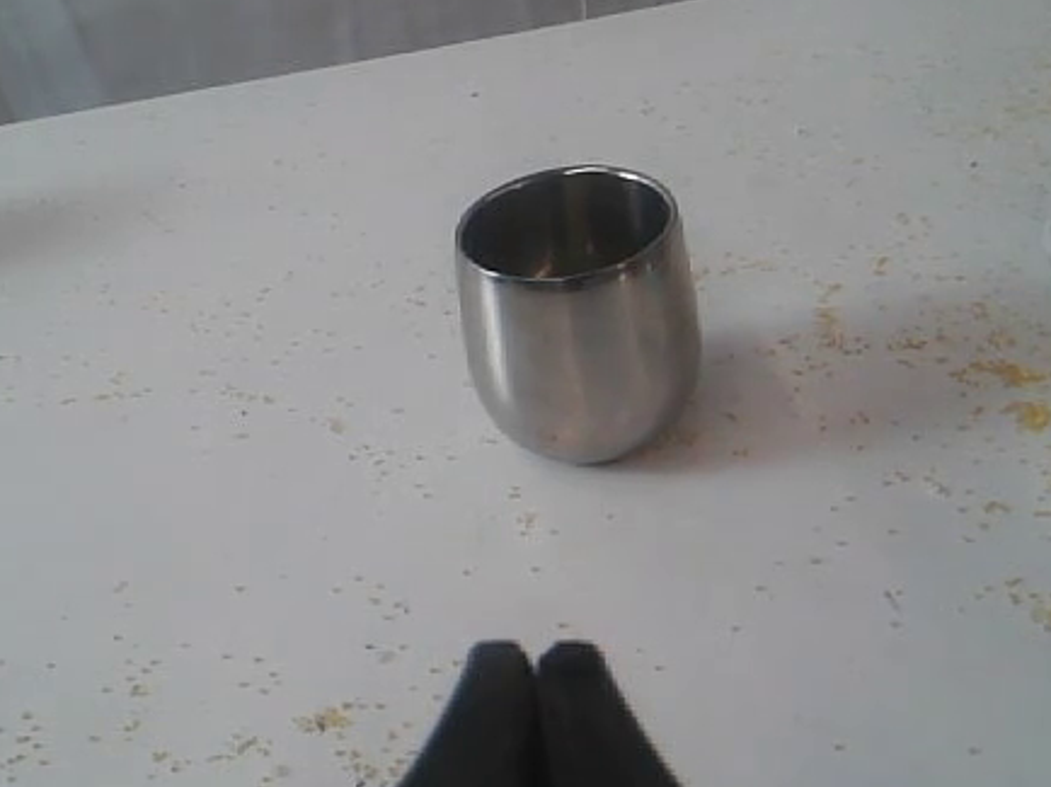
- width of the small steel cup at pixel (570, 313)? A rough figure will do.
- 70 mm or so.
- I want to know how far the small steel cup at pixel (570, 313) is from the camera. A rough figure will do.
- About 330 mm from the camera.
